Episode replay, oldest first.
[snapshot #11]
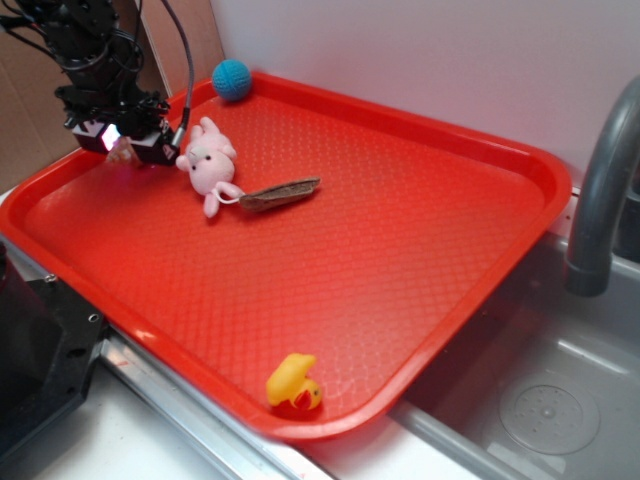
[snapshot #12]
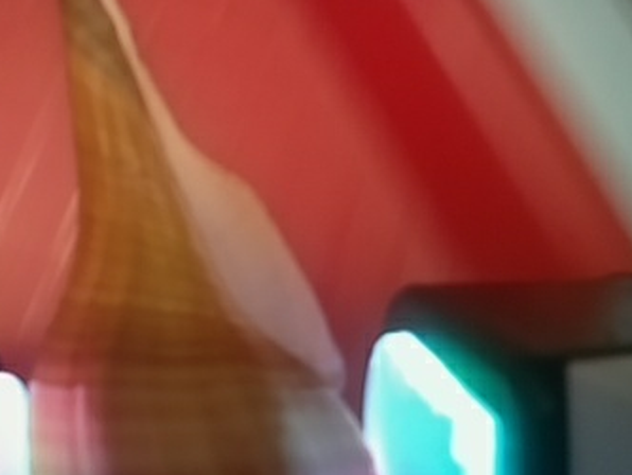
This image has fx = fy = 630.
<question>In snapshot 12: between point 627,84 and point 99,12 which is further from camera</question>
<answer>point 627,84</answer>
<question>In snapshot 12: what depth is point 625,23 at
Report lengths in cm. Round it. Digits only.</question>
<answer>11</answer>
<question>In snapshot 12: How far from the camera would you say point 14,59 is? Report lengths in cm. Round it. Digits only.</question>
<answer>8</answer>
